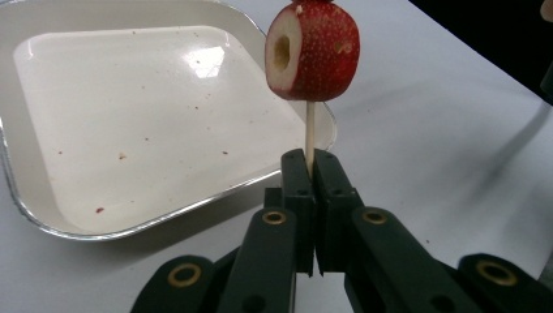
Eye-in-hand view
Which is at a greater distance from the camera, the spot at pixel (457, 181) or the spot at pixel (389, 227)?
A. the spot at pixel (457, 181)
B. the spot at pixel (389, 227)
A

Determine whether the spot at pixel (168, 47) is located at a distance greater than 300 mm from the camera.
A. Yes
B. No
B

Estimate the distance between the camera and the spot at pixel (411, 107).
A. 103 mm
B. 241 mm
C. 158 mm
B

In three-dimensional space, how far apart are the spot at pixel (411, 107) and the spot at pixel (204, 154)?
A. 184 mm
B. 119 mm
A

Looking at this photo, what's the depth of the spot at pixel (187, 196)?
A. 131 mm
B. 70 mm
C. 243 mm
A

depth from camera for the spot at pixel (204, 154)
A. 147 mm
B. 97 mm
A

